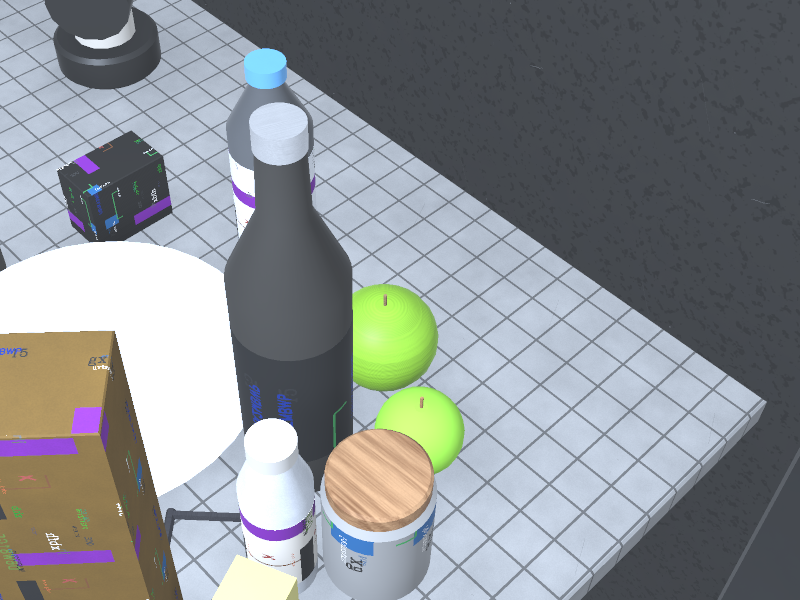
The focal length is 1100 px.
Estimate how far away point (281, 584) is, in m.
0.66
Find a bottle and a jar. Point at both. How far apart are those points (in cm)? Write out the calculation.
Bottle: at (291, 298), depth ≈ 62.1 cm
Jar: at (378, 514), depth ≈ 63.9 cm
Gap in the image plane ≈ 13.4 cm
Depth gap = 63.9 - 62.1 = 1.8 cm
Distance = √(gap in the image plane² + depth gap²) = √(13.4² + 1.8²) = 13.5 cm
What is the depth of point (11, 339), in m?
0.49
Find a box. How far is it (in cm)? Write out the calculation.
Location: (116, 189)
Edges: (69, 216), (164, 165)
Size in the image = √((164 - 69)² + (216 - 165)²) = 108 px
True size ≈ 9.0 cm
Depth = focal length × true size / size in the image = 1100 × 9.0 / 108 = 91.7 cm
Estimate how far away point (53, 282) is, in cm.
87.6
